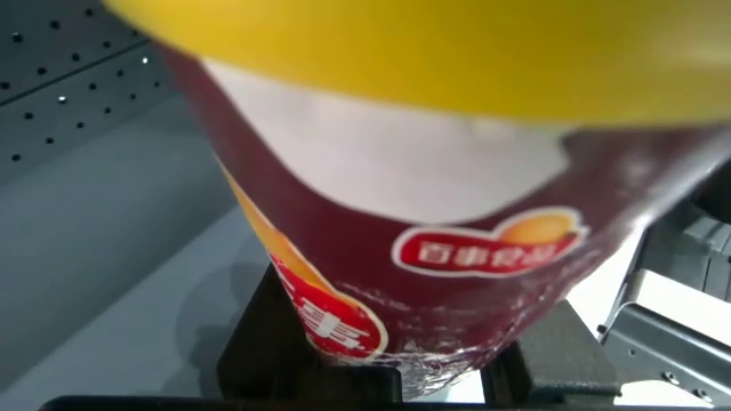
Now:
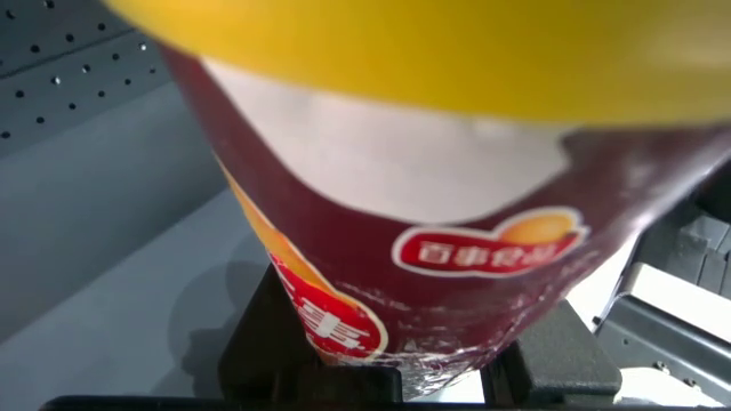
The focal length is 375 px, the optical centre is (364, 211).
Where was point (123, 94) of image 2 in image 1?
[129, 109]
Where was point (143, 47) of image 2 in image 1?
[145, 59]
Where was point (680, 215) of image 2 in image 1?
[682, 216]
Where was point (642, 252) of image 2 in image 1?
[645, 258]
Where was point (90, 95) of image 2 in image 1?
[97, 113]
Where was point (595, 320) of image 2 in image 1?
[600, 328]
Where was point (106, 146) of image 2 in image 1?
[114, 164]
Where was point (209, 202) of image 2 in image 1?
[218, 221]
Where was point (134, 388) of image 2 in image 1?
out of view
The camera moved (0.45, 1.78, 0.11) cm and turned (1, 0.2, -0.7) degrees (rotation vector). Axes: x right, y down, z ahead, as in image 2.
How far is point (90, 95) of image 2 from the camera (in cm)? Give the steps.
Same point in image 1: (97, 113)
Lens distortion: small
Corrected for the turn = (97, 113) rotated by (-1, -0.2, 0.7) degrees = (97, 116)
Parallax in y = 116 - 95 = 21 px
Pixels from centre = 116 - 211 = -95 px
Depth = (focal length * move down - pixels from centre * move ahead) / parallax = (375 * 1.78 - (-95) * 0.11) / 21 = (667.5 - (-10.45)) / 21 = 677.95 / 21 = 32.3 cm
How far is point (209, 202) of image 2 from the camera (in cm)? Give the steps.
Same point in image 1: (218, 221)
Lens distortion: small
Corrected for the turn = (218, 221) rotated by (-1, -0.2, 0.7) degrees = (216, 226)
Parallax in y = 226 - 202 = 24 px
Pixels from centre = 226 - 211 = 15 px
Depth = (focal length * move down - pixels from centre * move ahead) / parallax = (375 * 1.78 - 15 * 0.11) / 24 = (667.5 - 1.65) / 24 = 665.85 / 24 = 27.7 cm
